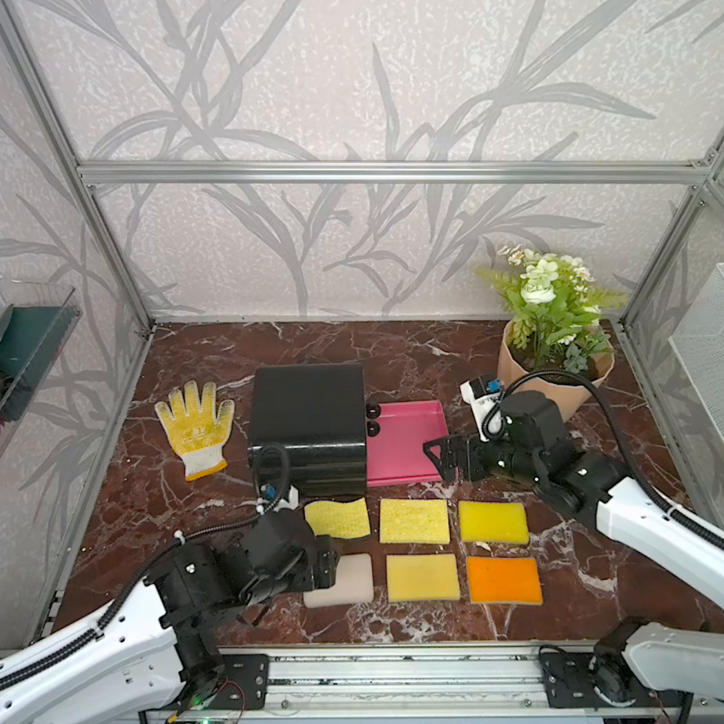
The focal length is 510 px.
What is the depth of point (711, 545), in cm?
47.7
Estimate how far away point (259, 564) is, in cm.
55.2
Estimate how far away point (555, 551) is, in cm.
88.2
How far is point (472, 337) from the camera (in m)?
1.21
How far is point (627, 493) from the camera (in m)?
0.55
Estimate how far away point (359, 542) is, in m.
0.89
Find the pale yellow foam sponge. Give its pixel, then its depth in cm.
(411, 577), 83.3 cm
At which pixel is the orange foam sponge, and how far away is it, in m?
(493, 580), 0.842 m
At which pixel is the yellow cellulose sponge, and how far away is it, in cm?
(401, 521), 90.1 cm
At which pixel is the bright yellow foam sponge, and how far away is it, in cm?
(506, 523), 90.1 cm
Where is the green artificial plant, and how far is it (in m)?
(544, 296), 0.852 m
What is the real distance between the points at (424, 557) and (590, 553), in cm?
29.2
